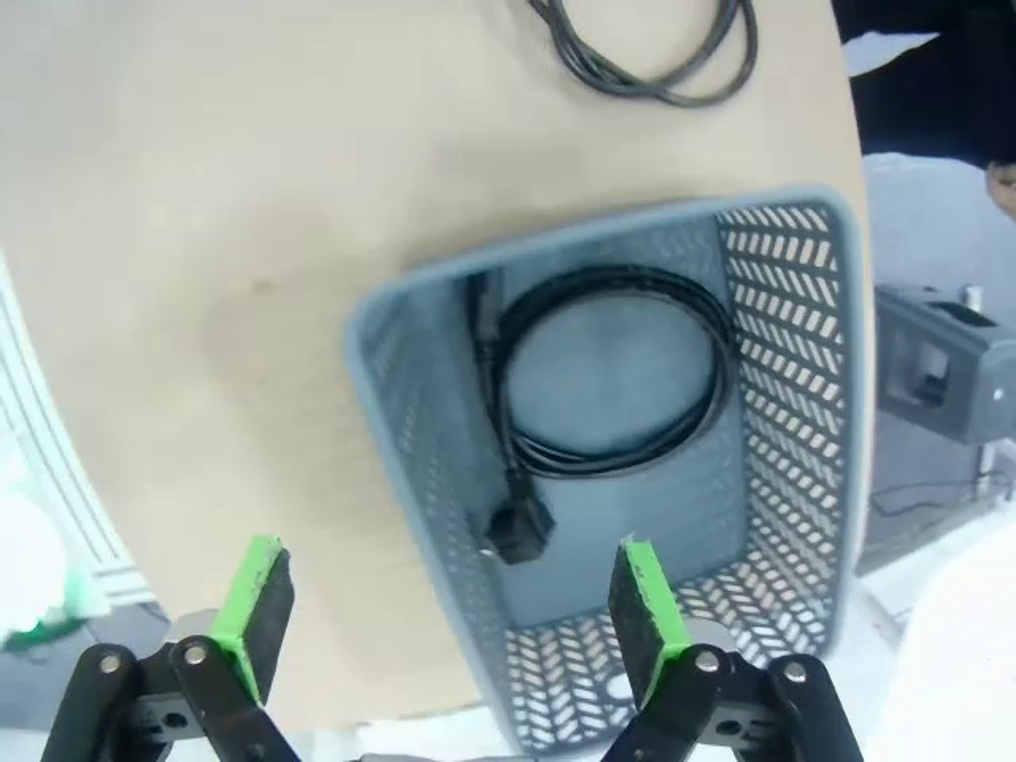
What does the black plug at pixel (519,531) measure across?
3.9cm
